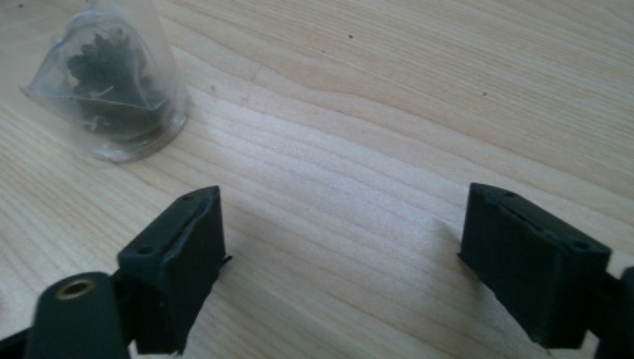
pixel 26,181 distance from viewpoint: 0.118 metres
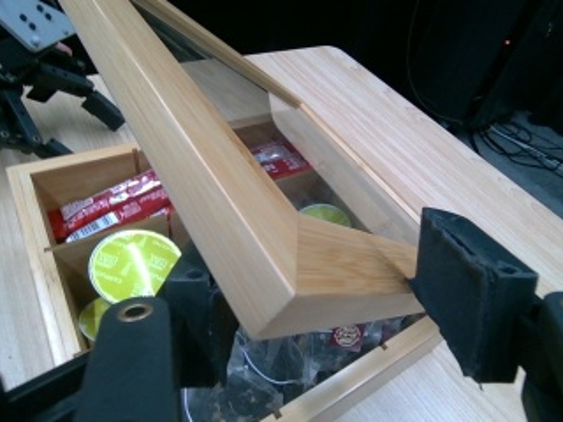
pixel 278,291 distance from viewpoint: 0.062 metres
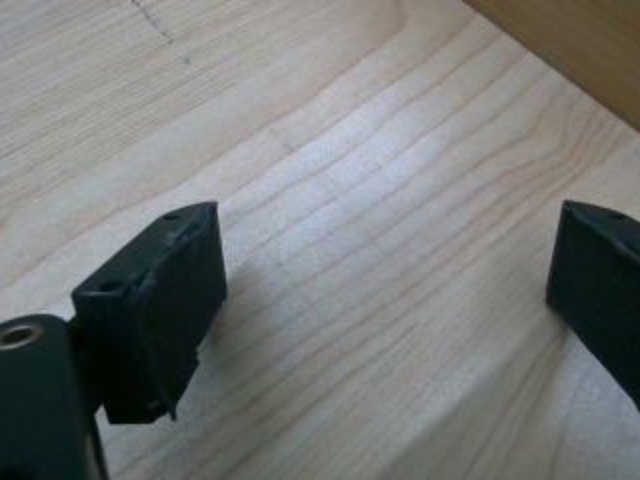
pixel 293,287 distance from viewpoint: 0.102 metres
